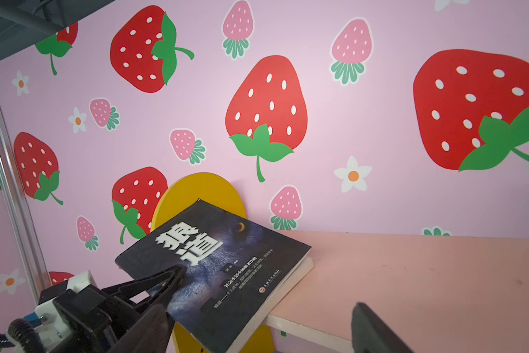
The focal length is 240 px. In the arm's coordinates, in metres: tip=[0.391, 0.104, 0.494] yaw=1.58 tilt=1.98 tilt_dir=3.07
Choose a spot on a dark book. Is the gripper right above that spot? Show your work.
Dark book: at (228, 266)
Going straight down, the gripper lands: below the picture
Gap right in the picture ≈ -0.040 m
Gap up in the picture ≈ 0.169 m
Picture right, in the arm's axes = (cos(yaw), sin(yaw)) = (cos(1.58), sin(1.58)) = (-0.009, 1.000)
Picture up, in the arm's axes = (-sin(yaw), cos(yaw)) = (-1.000, -0.009)
Move = gap right × picture right + gap up × picture up = -0.040 × (-0.009, 1.000) + 0.169 × (-1.000, -0.009) = (-0.169, -0.042) m
Target = tip + move = (0.391, 0.104) + (-0.169, -0.042) = (0.222, 0.062) m
Distance to move = √((-0.169)² + (-0.042)²) = 0.174 m
Lined up (within 0.02 m)? 0.174 ≥ 0.02, so no
